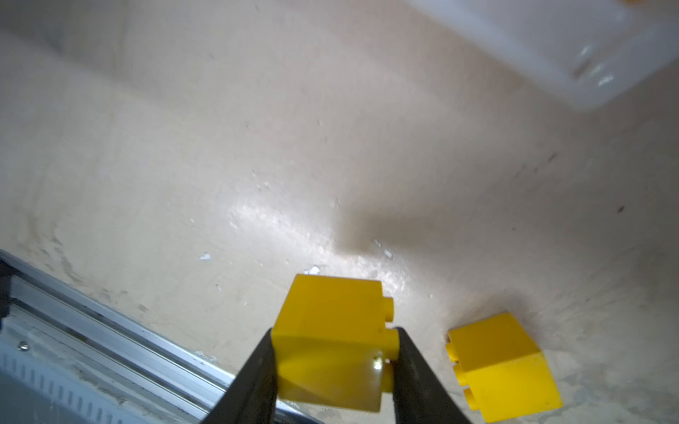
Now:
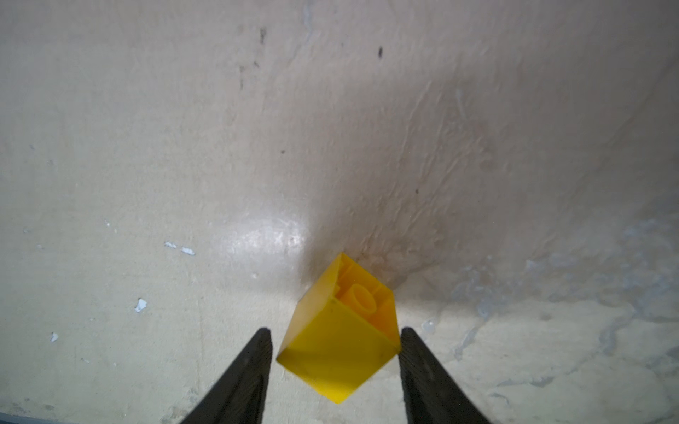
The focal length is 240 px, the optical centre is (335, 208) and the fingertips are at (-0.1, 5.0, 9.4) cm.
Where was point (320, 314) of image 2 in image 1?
[524, 358]
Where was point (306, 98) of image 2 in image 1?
[554, 207]
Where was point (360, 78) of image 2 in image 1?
[598, 217]
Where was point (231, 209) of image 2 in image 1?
[448, 244]
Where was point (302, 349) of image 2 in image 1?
[495, 373]
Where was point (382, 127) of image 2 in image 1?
[591, 251]
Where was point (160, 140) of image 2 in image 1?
[429, 174]
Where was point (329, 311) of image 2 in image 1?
[533, 360]
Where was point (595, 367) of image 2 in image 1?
out of view
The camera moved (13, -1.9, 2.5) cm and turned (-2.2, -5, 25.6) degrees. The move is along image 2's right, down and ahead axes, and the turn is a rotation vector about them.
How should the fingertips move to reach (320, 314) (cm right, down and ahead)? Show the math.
In image 1: (524, 358)
Lens distortion: small
Corrected for the turn = (524, 358) rotated by (2.2, 5, -25.6) degrees = (606, 251)
Shift in x = 606 - 320 = 286 px
Pixels from centre = 606 - 335 = 271 px
Depth = (focal length * move right - pixels from centre * move ahead) / shift = (240 * 13 - 271 * 2.5) / 286 = (3120 - 677.5) / 286 = 2442.5 / 286 = 8.5 cm
Right of the camera ≈ -0.5 cm
Down from the camera ≈ 3.5 cm
From the fingertips = (right, down, depth) - fingertips = (-0.5, 3.5, 8.5) - (-0.1, 5.0, 9.4) = (-0.4, -1.5, -0.9) cm
Between the fingers? maybe
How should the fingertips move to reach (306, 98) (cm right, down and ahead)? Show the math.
In image 1: (554, 207)
Lens distortion: small
Corrected for the turn = (554, 207) rotated by (2.2, 5, -25.6) degrees = (570, 89)
Shift in x = 570 - 306 = 264 px
Pixels from centre = 570 - 335 = 235 px
Depth = (focal length * move right - pixels from centre * move ahead) / shift = (240 * 13 - 235 * 2.5) / 264 = (3120 - 587.5) / 264 = 2532.5 / 264 = 9.6 cm
Right of the camera ≈ -1.2 cm
Down from the camera ≈ -4.1 cm
From the fingertips = (right, down, depth) - fingertips = (-1.2, -4.1, 9.6) - (-0.1, 5.0, 9.4) = (-1.1, -9.1, 0.2) cm
Between the fingers? no
